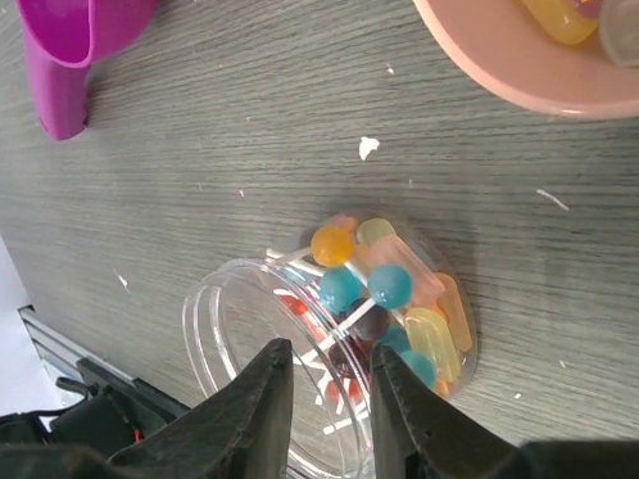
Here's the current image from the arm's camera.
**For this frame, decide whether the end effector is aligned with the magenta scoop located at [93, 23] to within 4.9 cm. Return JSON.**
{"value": false}

